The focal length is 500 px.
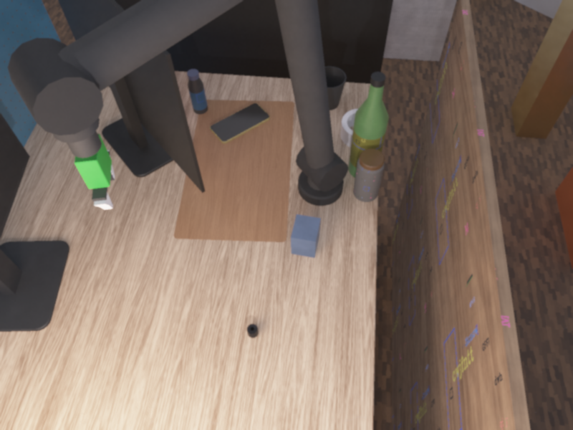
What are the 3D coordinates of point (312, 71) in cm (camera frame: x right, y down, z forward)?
(4.6, -25.1, 87.7)

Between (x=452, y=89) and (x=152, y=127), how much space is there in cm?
73.4

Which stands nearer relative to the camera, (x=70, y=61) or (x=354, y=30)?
(x=70, y=61)

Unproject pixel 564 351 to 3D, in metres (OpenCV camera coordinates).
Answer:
(1.013, 0.497, 1.828)

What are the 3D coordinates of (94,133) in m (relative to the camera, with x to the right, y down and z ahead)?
(-0.272, -0.115, 0.713)

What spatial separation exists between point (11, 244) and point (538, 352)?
174.5cm

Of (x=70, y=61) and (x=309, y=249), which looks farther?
(x=309, y=249)

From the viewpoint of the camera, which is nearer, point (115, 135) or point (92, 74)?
point (92, 74)

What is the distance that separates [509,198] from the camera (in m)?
2.211

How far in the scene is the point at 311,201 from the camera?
1217 millimetres

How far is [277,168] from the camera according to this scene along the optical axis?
1.298m

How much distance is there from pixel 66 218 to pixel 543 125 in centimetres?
209.1

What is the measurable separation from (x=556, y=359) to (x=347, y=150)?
1.174 m

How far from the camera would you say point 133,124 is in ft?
4.132

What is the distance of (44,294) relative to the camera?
110.1 centimetres

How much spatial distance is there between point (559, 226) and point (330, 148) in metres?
1.492

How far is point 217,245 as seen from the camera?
117.4cm

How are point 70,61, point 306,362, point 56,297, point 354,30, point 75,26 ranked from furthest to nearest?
point 354,30, point 75,26, point 56,297, point 306,362, point 70,61

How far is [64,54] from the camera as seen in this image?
0.620m

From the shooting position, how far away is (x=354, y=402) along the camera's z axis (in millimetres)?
971

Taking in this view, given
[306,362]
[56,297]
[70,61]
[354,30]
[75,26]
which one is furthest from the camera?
[354,30]

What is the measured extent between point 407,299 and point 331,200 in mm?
568

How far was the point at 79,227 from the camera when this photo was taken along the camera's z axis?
3.966 feet
